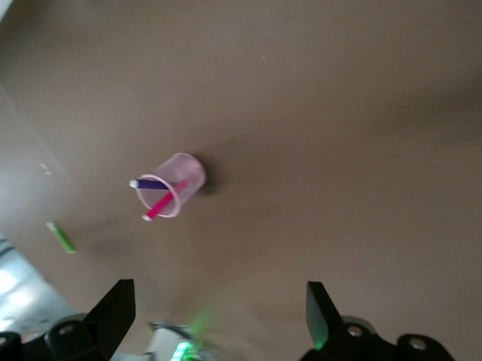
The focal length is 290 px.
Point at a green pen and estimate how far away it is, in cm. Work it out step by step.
Position in the image: (57, 232)
Edges: (50, 222), (73, 253)
Span in the image = sqrt((73 - 50)**2 + (253 - 222)**2) = 39 px
True span ~ 13.9 cm
Depth = focal length * true span / span in the image = 290 * 13.9 / 39 = 103.4 cm
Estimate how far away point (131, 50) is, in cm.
50.3
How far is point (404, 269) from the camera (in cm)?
49.8
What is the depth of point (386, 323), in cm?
58.1
